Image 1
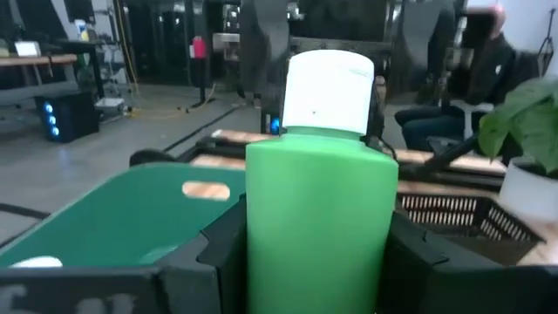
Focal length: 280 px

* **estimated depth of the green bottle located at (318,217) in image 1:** 6.9 centimeters
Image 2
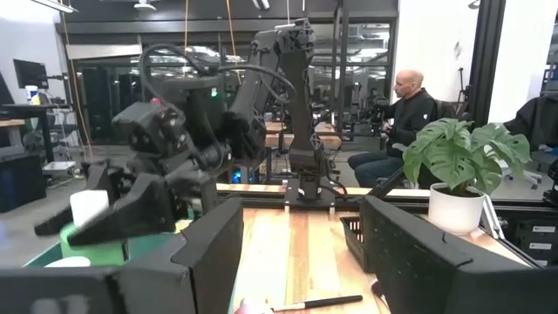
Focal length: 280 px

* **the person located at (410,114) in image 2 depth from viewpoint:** 198.0 centimeters
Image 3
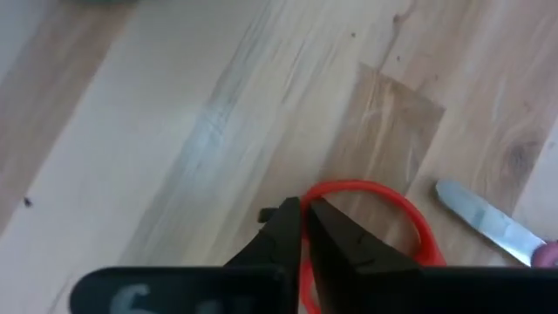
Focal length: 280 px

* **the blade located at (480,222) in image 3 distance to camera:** 10.9 centimeters
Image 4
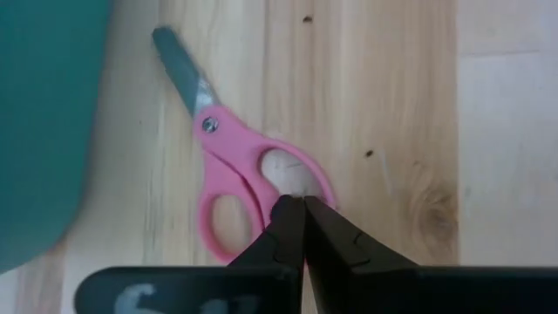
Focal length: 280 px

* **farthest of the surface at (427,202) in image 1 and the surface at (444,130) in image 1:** the surface at (444,130) in image 1
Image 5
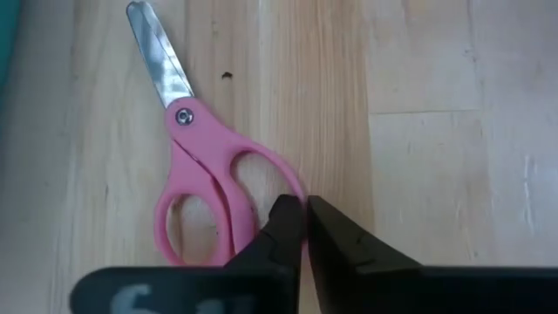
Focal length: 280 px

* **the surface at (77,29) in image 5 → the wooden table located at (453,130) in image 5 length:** 15.1 centimeters
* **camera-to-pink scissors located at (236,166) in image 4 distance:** 11.8 centimeters
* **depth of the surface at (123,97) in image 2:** 441.7 centimeters
